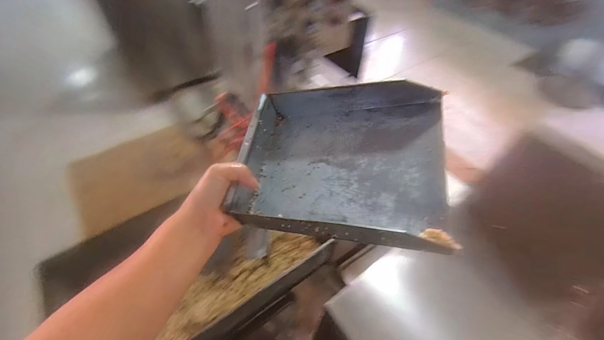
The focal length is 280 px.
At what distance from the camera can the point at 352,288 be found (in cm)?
52.9

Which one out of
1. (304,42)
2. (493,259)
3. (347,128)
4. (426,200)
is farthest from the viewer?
(304,42)

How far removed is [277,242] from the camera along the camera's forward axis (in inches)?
40.04

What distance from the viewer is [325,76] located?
1.36 metres

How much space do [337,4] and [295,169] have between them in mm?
895

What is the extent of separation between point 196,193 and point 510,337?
0.64 meters

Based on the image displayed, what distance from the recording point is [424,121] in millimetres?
381

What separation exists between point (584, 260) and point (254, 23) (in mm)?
989

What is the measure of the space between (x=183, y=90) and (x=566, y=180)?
2.60m

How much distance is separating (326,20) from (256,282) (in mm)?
986

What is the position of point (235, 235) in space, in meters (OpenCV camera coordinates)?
(-0.250, 0.243, 1.037)

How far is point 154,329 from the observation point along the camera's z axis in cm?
29.2

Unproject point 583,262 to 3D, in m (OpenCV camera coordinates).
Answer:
(0.504, 0.165, 0.498)

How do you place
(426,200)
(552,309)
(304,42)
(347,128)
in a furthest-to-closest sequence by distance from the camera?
(304,42), (552,309), (347,128), (426,200)

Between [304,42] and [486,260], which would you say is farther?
[304,42]

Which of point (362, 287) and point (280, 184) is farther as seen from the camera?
point (362, 287)

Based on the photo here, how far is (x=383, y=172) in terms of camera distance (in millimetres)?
364

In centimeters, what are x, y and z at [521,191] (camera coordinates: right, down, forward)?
(47.8, 4.7, 60.6)

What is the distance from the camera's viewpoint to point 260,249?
3.345 ft

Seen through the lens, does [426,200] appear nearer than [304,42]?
Yes

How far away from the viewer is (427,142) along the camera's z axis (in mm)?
368

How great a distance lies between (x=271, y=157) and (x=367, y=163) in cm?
15.1

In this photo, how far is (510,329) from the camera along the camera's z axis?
548mm
